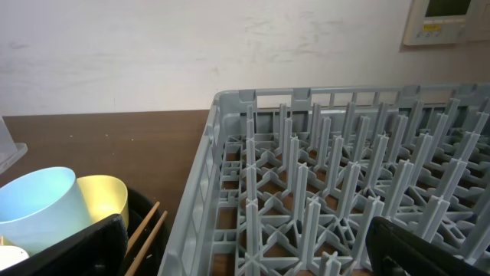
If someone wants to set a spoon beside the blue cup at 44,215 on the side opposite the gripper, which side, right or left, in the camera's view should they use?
left

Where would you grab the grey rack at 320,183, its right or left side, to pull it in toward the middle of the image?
left

